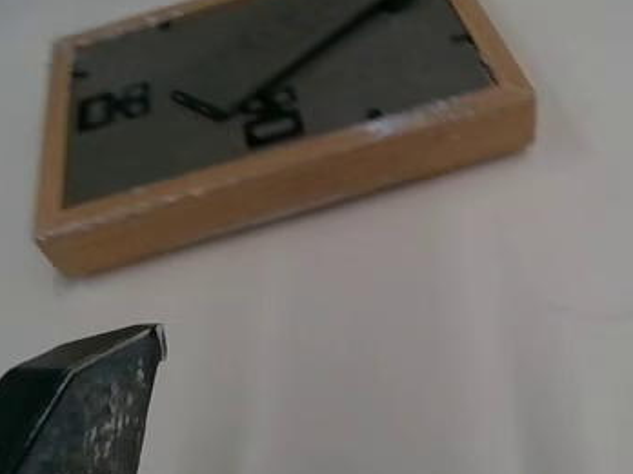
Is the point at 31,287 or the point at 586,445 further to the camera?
the point at 31,287

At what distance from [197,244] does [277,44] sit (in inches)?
2.88

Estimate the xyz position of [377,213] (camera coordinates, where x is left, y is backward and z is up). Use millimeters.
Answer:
(-19, -223, 7)

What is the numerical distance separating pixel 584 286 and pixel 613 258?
0.012m

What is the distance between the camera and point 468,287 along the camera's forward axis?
0.198m

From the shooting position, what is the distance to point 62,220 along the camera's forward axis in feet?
0.707

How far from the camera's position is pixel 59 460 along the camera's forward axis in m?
0.068

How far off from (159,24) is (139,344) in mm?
207

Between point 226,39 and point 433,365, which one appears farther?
point 226,39

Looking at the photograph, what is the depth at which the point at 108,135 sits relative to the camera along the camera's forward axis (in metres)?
0.239

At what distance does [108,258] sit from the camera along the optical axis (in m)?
0.224

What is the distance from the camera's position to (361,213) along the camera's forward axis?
225 millimetres

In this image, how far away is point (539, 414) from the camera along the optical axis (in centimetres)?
16.8

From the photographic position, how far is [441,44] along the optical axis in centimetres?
23.2

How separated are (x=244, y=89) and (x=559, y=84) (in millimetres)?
106

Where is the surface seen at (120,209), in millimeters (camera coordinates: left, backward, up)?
(57, -214, 8)

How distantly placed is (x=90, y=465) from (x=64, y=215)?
153 millimetres

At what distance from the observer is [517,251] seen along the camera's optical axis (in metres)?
0.202

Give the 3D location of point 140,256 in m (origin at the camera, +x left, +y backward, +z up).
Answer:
(0.054, -0.226, -0.007)
